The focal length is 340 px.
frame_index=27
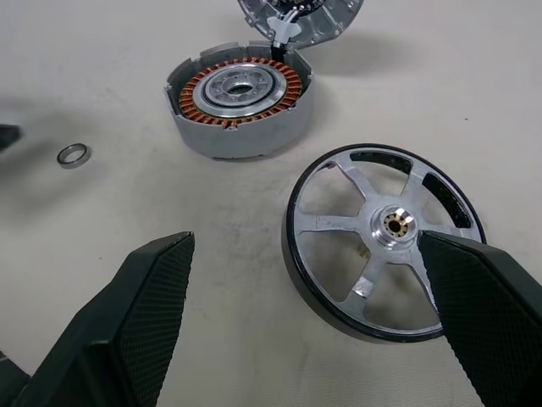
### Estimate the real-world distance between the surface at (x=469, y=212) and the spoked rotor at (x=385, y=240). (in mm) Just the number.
43

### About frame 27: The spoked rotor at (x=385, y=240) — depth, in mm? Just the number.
131

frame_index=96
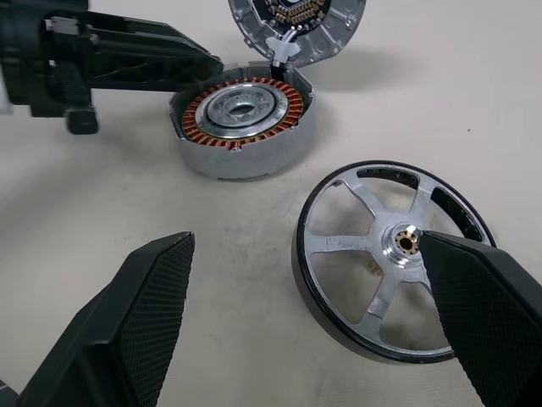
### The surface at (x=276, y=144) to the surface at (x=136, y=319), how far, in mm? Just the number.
134

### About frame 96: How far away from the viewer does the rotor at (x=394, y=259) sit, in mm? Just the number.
127

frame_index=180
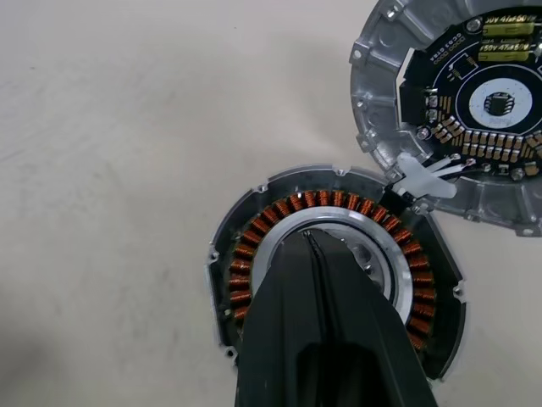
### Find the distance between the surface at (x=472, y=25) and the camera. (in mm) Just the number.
91

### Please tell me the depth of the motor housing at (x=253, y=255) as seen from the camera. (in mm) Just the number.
126

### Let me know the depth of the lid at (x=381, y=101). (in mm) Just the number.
116

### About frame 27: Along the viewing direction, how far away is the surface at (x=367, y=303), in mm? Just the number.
139

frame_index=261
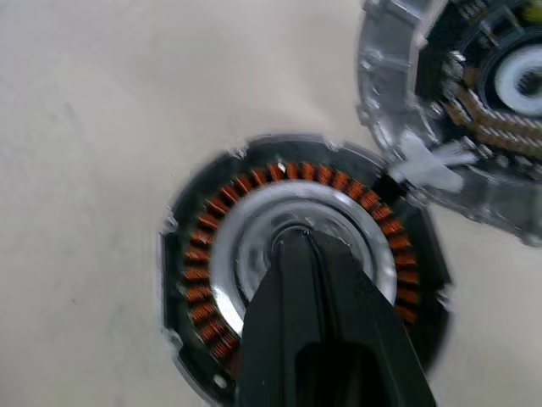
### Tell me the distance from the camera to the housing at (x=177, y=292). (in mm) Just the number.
97

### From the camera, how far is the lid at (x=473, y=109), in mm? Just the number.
93

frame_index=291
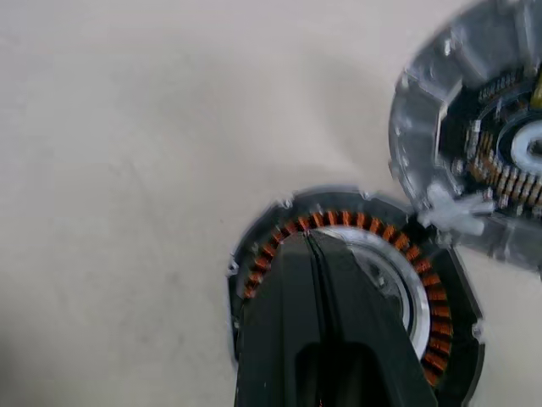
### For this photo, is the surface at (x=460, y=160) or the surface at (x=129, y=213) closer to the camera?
surface at (x=460, y=160)

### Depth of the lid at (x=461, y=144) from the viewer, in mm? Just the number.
113

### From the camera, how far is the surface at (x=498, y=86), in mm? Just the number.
98

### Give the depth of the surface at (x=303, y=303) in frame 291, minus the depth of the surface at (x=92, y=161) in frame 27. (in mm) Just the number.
-143

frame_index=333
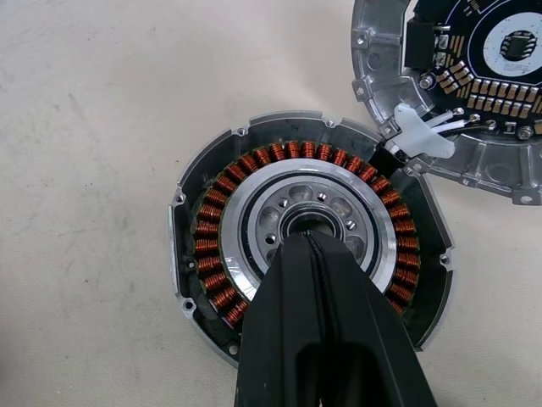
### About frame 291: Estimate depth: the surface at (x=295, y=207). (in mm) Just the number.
137

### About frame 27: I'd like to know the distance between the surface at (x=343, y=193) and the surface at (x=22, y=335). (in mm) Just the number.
164

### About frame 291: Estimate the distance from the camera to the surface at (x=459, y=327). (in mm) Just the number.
120

